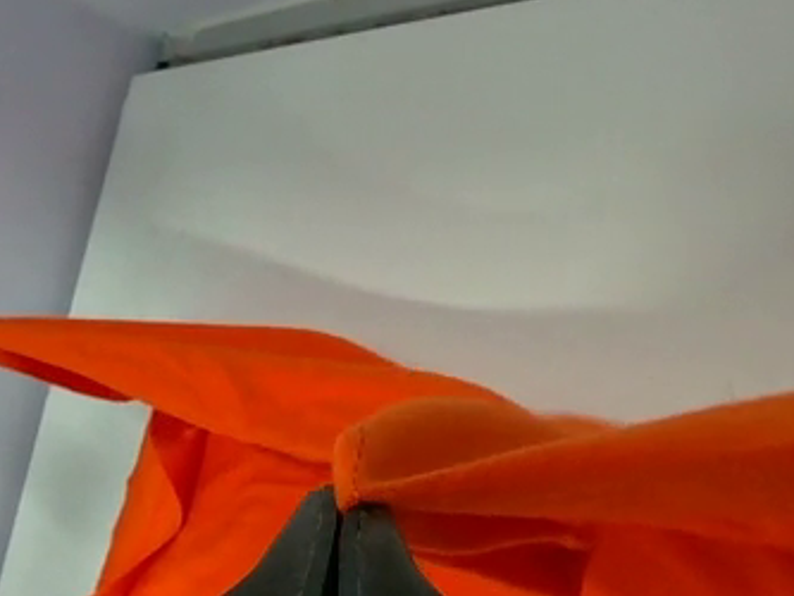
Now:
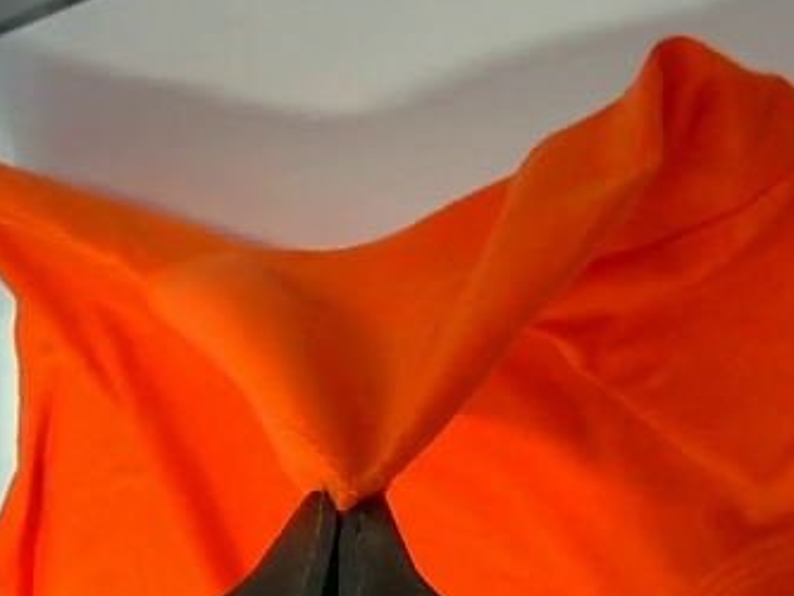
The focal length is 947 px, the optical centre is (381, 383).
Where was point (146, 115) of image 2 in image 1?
[355, 145]
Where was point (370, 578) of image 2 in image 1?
on the gripper
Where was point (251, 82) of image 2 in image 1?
[476, 128]
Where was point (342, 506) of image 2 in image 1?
on the gripper
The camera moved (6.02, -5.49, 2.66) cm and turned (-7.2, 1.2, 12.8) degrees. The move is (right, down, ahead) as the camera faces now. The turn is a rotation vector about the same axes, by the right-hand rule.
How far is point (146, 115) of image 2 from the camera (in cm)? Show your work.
In image 1: (355, 145)
Lens distortion: small
With the camera's turn undone = (355, 145) rotated by (7.2, -1.2, -12.8) degrees = (266, 29)
Disparity in x = 266 − 146 = 120 px
Pixels from centre = 266 − 381 = -115 px
Depth = (focal length × move right − pixels from centre × move ahead) / disparity = (947 × 6.02 − (-115) × 2.66) / 120 = (5700.94 − (-305.9)) / 120 = 6006.84 / 120 = 50.1 cm
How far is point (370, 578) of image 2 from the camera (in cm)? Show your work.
In image 1: it moves with the camera, so can't triangulate
Depth by eye ≈ 10.4 cm
